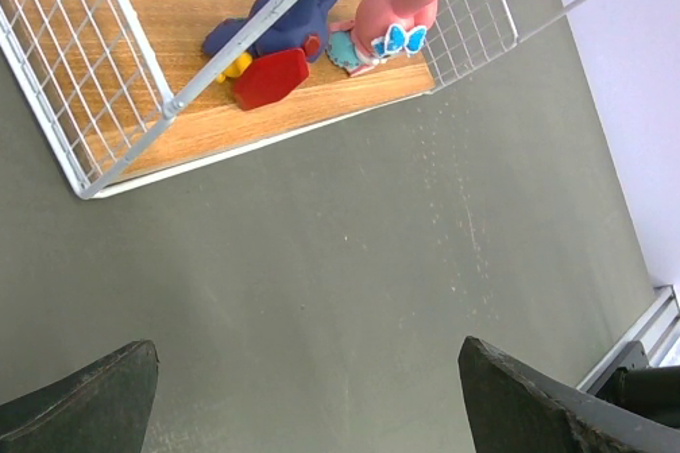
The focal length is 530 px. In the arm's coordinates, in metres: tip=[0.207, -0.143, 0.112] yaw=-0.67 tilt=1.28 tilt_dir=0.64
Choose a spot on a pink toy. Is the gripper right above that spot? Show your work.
Pink toy: pixel (391, 23)
Going straight down, the gripper lands at: (154, 387)
Gap right in the image ≈ 0.091 m
Gap up in the image ≈ 0.199 m
Image right, in the arm's axes = (cos(yaw), sin(yaw)) = (cos(-0.67), sin(-0.67)) = (0.784, -0.621)
Image up, in the arm's axes = (-sin(yaw), cos(yaw)) = (0.621, 0.784)
Move = gap right * image right + gap up * image up = 0.091 * (0.784, -0.621) + 0.199 * (0.621, 0.784) = (0.195, 0.100) m
Goal = tip + move = (0.207, -0.143) + (0.195, 0.100) = (0.402, -0.043) m
Length of the move = sqrt(0.195^2 + 0.100^2) = 0.219 m
Lined up (within 0.02 m)? 0.219 >= 0.02, so no
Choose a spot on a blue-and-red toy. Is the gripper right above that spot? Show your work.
Blue-and-red toy: pixel (269, 49)
Going straight down, the gripper lands at: (154, 387)
Gap right in the image ≈ 0.016 m
Gap up in the image ≈ 0.145 m
Image right, in the arm's axes = (cos(yaw), sin(yaw)) = (cos(-0.67), sin(-0.67)) = (0.784, -0.621)
Image up, in the arm's axes = (-sin(yaw), cos(yaw)) = (0.621, 0.784)
Move = gap right * image right + gap up * image up = 0.016 * (0.784, -0.621) + 0.145 * (0.621, 0.784) = (0.103, 0.104) m
Goal = tip + move = (0.207, -0.143) + (0.103, 0.104) = (0.310, -0.039) m
Length of the move = sqrt(0.103^2 + 0.104^2) = 0.146 m
Lined up (within 0.02 m)? 0.146 >= 0.02, so no
